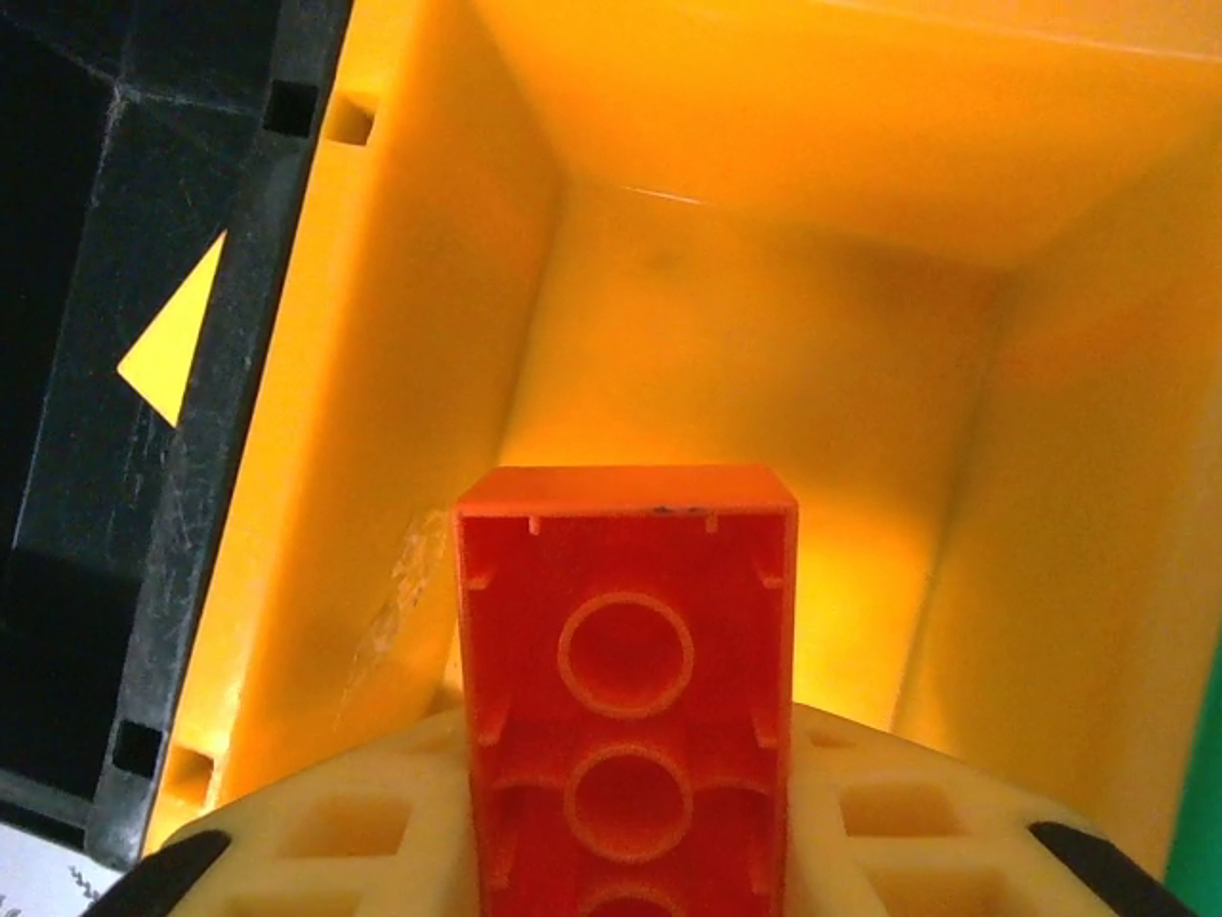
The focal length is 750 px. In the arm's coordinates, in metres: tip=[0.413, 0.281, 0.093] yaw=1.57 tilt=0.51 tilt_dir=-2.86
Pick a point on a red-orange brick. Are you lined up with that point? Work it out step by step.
Red-orange brick: at (627, 707)
Spot straight below the gripper: (626, 742)
Gap right in the picture ≈ 0.004 m
Gap up in the picture ≈ 0.013 m
Picture right, in the arm's axes = (cos(yaw), sin(yaw)) = (cos(1.57), sin(1.57)) = (0.001, 1.000)
Picture up, in the arm's axes = (-sin(yaw), cos(yaw)) = (-1.000, 0.001)
Move = gap right × picture right + gap up × picture up = 0.004 × (0.001, 1.000) + 0.013 × (-1.000, 0.001) = (-0.013, 0.004) m
Target = tip + move = (0.413, 0.281) + (-0.013, 0.004) = (0.400, 0.285) m
Length of the move = √((-0.013)² + 0.004²) = 0.014 m
Lined up (within 0.02 m)? 0.014 < 0.02, so yes
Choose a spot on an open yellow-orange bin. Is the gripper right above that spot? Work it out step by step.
Open yellow-orange bin: at (764, 287)
Spot straight below the gripper: (626, 742)
Gap right in the picture ≈ 0.021 m
Gap up in the picture ≈ 0.076 m
Picture right, in the arm's axes = (cos(yaw), sin(yaw)) = (cos(1.57), sin(1.57)) = (0.001, 1.000)
Picture up, in the arm's axes = (-sin(yaw), cos(yaw)) = (-1.000, 0.001)
Move = gap right × picture right + gap up × picture up = 0.021 × (0.001, 1.000) + 0.076 × (-1.000, 0.001) = (-0.076, 0.021) m
Target = tip + move = (0.413, 0.281) + (-0.076, 0.021) = (0.337, 0.302) m
Length of the move = √((-0.076)² + 0.021²) = 0.079 m
Lined up (within 0.02 m)? 0.079 ≥ 0.02, so no
